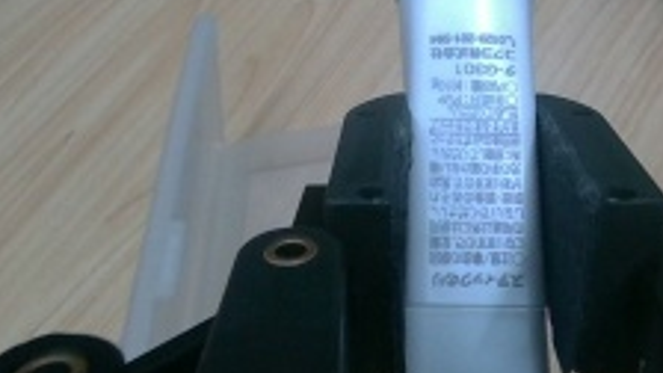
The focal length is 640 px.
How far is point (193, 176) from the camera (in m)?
0.184
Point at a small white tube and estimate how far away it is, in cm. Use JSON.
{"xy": [475, 341], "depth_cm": 8.9}
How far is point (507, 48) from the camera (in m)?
0.102
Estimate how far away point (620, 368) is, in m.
0.082
